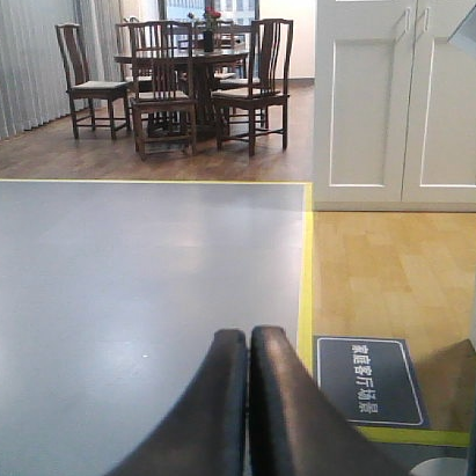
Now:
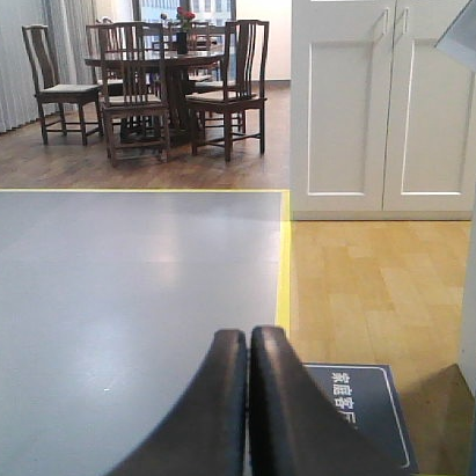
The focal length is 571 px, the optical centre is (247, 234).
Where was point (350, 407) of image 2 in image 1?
[368, 373]
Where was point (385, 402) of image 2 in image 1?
[401, 370]
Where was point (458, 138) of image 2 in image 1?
[475, 132]
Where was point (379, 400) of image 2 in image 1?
[395, 368]
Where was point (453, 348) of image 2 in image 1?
[466, 325]
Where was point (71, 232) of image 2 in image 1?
[105, 219]
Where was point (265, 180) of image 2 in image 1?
[288, 173]
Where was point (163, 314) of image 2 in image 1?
[194, 292]
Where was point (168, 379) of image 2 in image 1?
[200, 348]
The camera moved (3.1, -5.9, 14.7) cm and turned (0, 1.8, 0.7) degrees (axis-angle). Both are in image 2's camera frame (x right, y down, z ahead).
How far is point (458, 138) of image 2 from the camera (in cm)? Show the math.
Match in image 1: (475, 132)
Lens distortion: small
Corrected for the turn = (475, 132) rotated by (0, -1.8, -0.7) degrees = (453, 131)
Shift in y = 131 - 138 = -7 px, too small to triangulate
Depth ~ 274.9 cm
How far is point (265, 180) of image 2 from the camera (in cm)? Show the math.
Match in image 1: (288, 173)
Lens distortion: small
Corrected for the turn = (288, 173) rotated by (0, -1.8, -0.7) degrees = (269, 173)
Shift in y = 173 - 180 = -7 px, too small to triangulate
Depth ~ 355.0 cm
